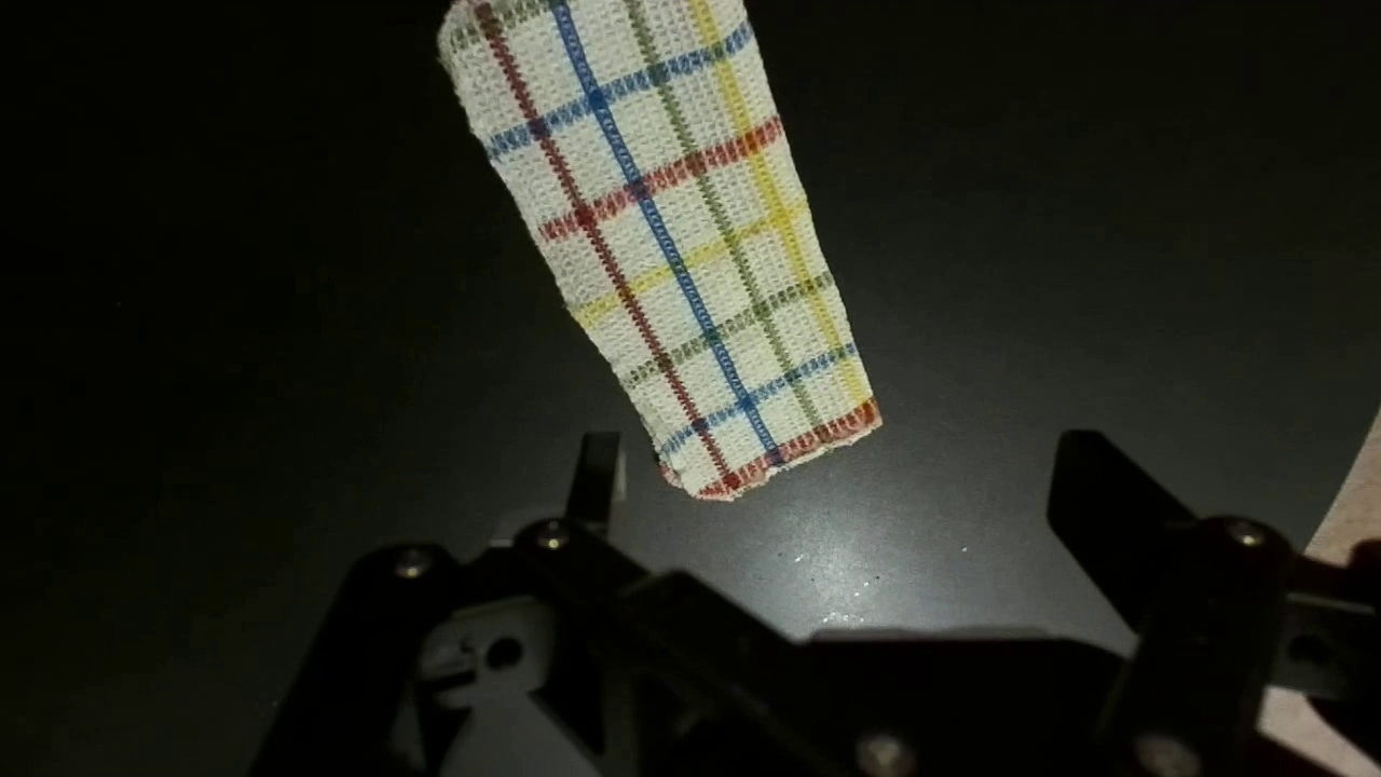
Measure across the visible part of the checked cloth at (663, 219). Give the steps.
Physical size: about 12.6 cm
Endpoints: (551, 268), (792, 164)
Size in pixels = sqrt((792 - 551)^2 + (268 - 164)^2) = 262 px
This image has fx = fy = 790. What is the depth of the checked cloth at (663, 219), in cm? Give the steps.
Distance = focal length * physical size / size in pixels = 790 * 12.6 / 262 = 38.0 cm
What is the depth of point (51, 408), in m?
0.367
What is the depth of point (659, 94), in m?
0.360
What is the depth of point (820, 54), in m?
0.367
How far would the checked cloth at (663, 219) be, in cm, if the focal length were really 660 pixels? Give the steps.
Distance = focal length * physical size / size in pixels = 660 * 12.6 / 262 = 31.7 cm
